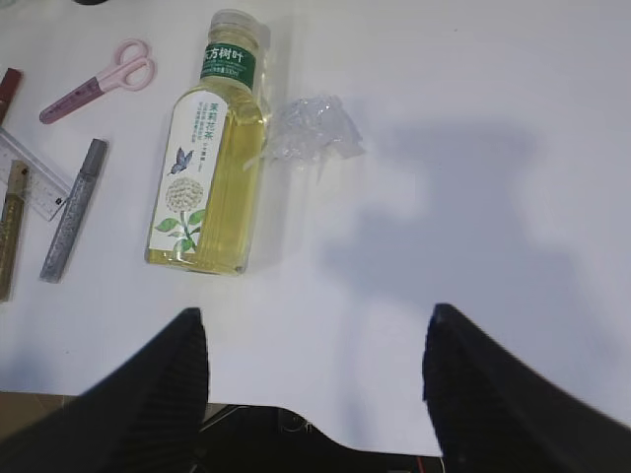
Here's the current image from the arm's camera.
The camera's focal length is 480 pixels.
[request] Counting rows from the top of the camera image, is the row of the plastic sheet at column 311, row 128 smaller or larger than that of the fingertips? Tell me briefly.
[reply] The row number is smaller for the plastic sheet at column 311, row 128.
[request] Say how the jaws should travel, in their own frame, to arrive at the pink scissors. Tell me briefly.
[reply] Estimate: 7.5in left, 0.1in up and 14.6in forward.
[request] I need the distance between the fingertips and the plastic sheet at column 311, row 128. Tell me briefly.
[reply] My estimate: 9.5in.
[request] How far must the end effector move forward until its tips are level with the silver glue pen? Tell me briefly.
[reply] 11.6in or so.
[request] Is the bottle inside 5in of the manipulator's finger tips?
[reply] no
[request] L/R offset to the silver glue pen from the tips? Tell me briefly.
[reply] Roughly 7.9in left for the silver glue pen.
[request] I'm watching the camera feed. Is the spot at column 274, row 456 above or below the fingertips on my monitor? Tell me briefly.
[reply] In the image, the spot at column 274, row 456 is below the fingertips.
